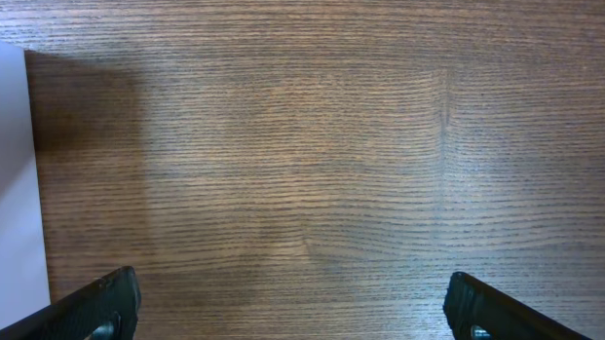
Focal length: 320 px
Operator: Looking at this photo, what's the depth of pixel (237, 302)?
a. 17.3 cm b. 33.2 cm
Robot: a
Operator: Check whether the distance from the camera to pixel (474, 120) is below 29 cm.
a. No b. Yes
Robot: b
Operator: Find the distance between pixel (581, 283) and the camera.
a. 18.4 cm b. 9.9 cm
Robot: a
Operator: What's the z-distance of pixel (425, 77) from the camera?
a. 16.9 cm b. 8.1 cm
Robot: a
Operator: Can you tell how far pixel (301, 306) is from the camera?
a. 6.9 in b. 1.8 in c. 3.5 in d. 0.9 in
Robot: a
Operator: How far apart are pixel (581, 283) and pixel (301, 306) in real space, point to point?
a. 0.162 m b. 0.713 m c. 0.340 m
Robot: a
